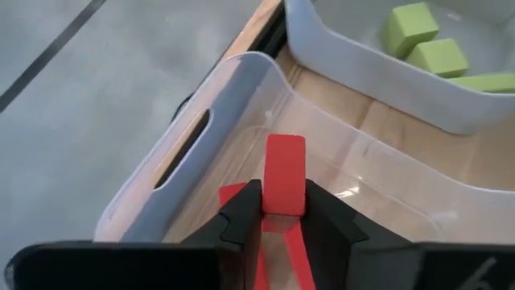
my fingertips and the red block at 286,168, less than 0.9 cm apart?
no
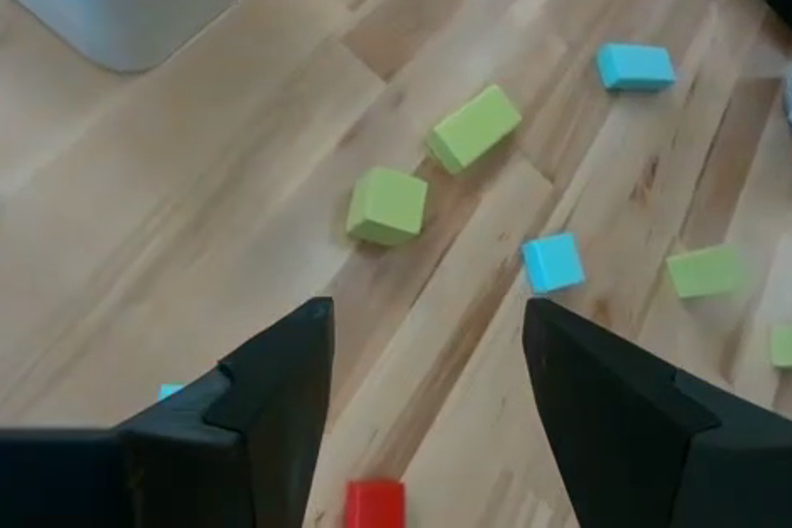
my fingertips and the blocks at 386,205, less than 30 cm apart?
yes
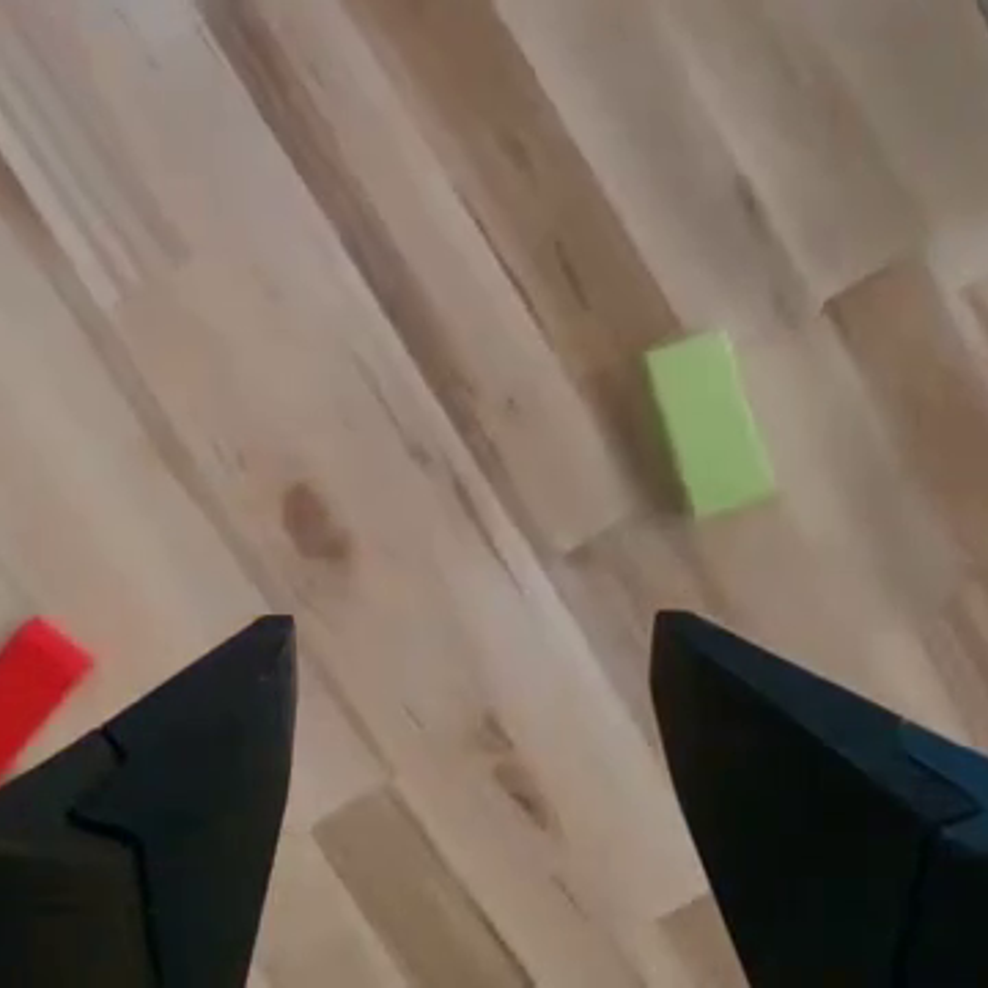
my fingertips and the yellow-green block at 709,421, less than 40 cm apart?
yes
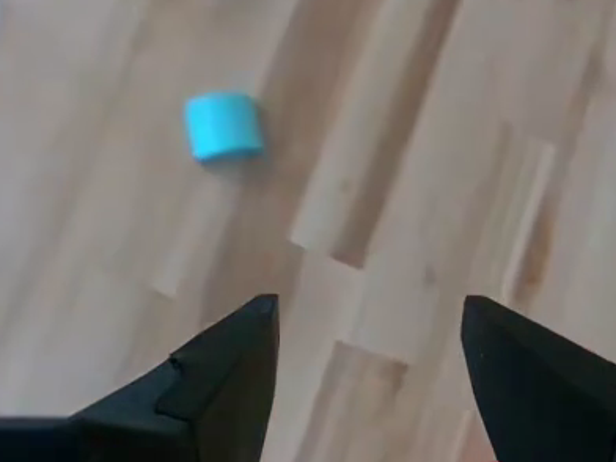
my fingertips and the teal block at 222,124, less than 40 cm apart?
yes
